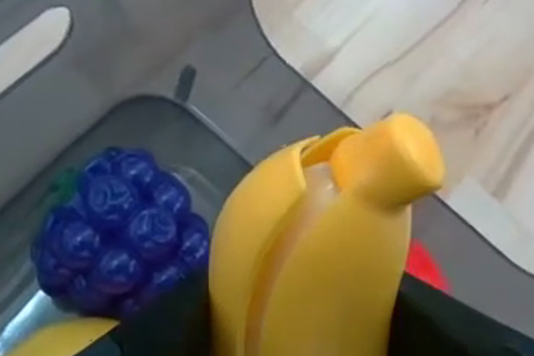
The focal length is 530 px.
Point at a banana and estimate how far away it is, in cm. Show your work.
Position in the image: (311, 232)
Opposite edges: (209, 283), (390, 309)
Apparent size = sqrt((390 - 209)**2 + (309 - 283)**2) = 183 px
True size ~ 3.0 cm
Depth = focal length * true size / apparent size = 530 * 3.0 / 183 = 8.7 cm
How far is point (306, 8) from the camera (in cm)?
24.2
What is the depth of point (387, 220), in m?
0.080
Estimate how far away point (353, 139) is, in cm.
8.1
